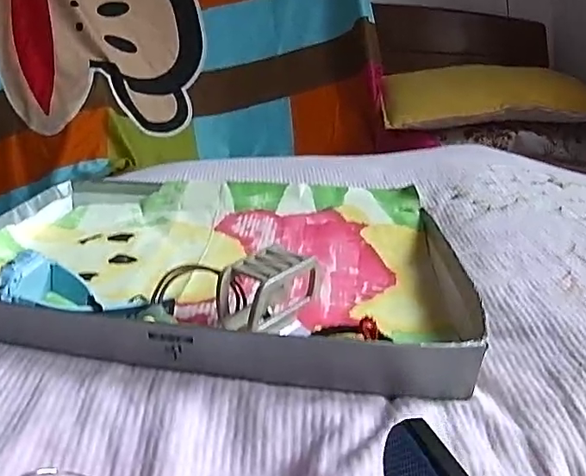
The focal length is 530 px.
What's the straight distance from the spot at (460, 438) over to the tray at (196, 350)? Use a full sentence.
The real-world distance between the spot at (460, 438) and the tray at (196, 350) is approximately 13.8 centimeters.
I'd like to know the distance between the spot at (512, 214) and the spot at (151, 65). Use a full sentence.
Between the spot at (512, 214) and the spot at (151, 65), the distance is 128.7 centimeters.
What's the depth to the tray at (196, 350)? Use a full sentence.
The depth of the tray at (196, 350) is 26.0 centimeters.
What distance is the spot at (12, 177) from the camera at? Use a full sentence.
The z-distance from the camera to the spot at (12, 177) is 131.6 centimeters.
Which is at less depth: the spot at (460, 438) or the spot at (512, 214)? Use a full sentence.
In this photo, of the spot at (460, 438) and the spot at (512, 214), the one closer to the camera is the spot at (460, 438).
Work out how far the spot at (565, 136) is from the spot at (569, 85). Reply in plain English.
Straight-line distance, the spot at (565, 136) to the spot at (569, 85): 17.4 centimeters.
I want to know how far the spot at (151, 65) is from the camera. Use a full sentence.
Along the camera's viewing axis, the spot at (151, 65) is 149.2 centimeters out.
